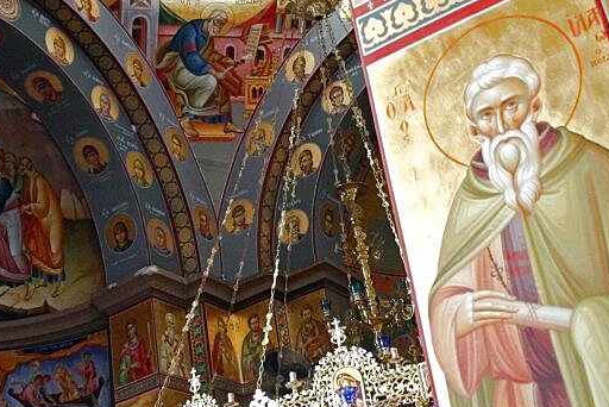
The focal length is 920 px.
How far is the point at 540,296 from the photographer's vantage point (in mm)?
4394

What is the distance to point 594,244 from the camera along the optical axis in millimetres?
4332

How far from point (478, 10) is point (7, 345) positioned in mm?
9540

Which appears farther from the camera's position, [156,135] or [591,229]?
[156,135]

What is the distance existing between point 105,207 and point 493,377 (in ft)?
30.2

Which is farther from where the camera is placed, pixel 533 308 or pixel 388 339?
pixel 388 339

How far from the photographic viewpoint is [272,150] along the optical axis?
13581 millimetres

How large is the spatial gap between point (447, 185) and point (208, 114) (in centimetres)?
936

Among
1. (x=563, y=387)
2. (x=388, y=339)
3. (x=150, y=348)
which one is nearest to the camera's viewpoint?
(x=563, y=387)

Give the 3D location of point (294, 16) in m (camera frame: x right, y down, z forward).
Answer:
(-0.15, -2.75, 13.60)

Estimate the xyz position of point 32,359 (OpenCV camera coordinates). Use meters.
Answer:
(-3.74, 2.15, 12.58)

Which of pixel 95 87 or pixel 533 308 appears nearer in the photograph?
pixel 533 308

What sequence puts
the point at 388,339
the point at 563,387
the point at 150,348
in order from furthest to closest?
the point at 150,348 → the point at 388,339 → the point at 563,387

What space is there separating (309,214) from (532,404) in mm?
9355

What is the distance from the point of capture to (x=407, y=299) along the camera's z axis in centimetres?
1145

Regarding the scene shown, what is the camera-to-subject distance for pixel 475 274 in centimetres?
459

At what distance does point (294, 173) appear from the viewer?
1367 cm

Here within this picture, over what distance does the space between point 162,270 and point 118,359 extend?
1.31 metres

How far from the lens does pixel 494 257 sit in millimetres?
4557

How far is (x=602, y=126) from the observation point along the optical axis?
4.42 m

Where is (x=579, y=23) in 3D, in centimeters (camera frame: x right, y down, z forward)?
(135, -89, 460)

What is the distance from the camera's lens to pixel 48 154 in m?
13.2

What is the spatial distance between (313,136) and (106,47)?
129 inches
